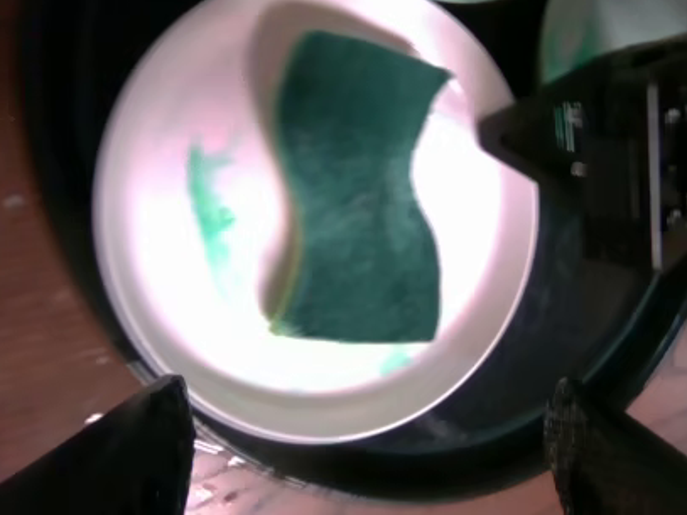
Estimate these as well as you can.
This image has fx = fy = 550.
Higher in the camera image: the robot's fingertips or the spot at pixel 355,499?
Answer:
The robot's fingertips.
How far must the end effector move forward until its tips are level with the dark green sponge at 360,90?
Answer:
Approx. 5.2 in.
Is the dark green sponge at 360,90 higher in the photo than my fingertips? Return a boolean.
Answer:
True.
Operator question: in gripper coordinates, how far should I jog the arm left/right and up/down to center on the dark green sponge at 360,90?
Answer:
0.1 in to the left; 0.9 in up.
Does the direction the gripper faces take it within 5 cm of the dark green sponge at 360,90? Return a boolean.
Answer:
true
